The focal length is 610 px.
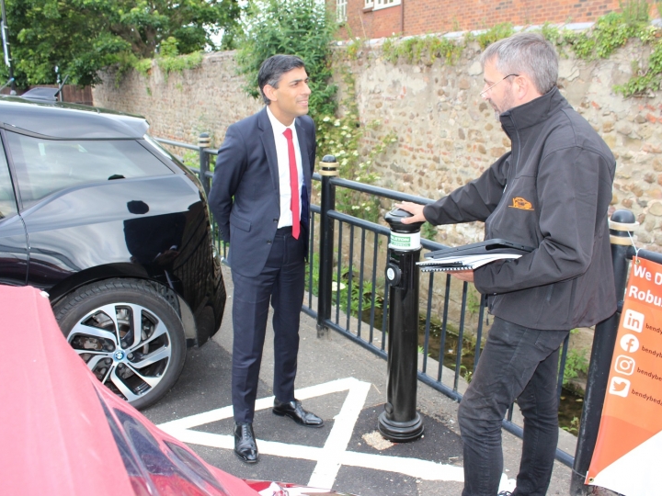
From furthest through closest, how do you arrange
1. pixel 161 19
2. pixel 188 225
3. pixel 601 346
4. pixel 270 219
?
1. pixel 161 19
2. pixel 188 225
3. pixel 270 219
4. pixel 601 346

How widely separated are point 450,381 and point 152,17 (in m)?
20.6

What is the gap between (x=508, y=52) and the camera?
215 centimetres

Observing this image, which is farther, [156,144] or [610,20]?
[610,20]

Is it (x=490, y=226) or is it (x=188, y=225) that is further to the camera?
(x=188, y=225)

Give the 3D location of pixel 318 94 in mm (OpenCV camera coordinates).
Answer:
(-218, -2721, 10798)

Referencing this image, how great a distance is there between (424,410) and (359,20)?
16418 mm

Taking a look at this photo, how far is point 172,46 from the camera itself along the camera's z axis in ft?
67.6

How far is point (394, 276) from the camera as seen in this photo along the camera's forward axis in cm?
316

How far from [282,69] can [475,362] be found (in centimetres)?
194

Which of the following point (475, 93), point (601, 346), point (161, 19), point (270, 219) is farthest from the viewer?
point (161, 19)

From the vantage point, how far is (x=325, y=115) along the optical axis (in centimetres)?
1100

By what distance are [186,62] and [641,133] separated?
46.0 feet

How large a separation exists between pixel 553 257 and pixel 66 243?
8.36 ft

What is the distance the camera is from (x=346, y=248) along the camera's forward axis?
961cm

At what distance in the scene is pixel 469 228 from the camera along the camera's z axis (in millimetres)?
8510

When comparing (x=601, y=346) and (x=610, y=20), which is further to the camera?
(x=610, y=20)

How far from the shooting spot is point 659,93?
6.09 m

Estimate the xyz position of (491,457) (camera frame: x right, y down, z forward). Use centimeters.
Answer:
(62, 81, 234)

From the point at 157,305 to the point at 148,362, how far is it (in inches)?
13.5

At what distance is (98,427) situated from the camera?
3.63 feet

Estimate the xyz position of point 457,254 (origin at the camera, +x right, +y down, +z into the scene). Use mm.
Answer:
(477, 26, 2292)

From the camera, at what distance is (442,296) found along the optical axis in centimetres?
898
